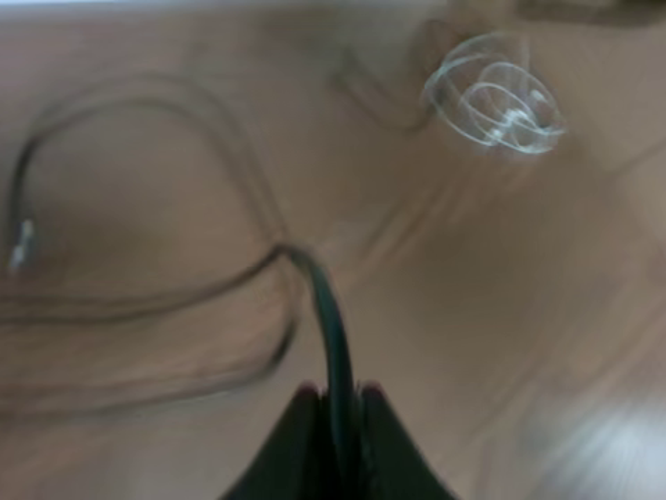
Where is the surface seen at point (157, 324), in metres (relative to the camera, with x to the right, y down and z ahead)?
(-0.119, 0.051, 0.308)

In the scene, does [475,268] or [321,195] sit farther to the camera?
[475,268]

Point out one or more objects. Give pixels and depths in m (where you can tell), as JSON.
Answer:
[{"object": "white cable", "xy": [496, 103]}, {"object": "plug", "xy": [20, 250], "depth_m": 0.291}]

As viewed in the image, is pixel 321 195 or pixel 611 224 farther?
pixel 611 224

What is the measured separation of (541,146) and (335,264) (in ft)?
1.383

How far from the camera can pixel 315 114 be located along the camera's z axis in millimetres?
468

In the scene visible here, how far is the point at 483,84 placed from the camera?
2.127 feet

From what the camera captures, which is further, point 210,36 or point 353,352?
point 210,36

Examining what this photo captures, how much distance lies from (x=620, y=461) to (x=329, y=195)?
0.389m

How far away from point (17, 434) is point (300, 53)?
1.412ft

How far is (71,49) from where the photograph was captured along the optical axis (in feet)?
1.233

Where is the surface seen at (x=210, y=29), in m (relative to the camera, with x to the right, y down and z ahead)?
(-0.125, -0.223, 0.457)

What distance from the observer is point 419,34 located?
63.5 centimetres

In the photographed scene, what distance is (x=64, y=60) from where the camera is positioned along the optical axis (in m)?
0.369

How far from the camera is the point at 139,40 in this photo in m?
0.411

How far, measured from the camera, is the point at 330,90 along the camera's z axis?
0.496 metres

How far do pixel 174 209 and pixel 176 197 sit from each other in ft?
0.034

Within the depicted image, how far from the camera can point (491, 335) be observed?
0.437m
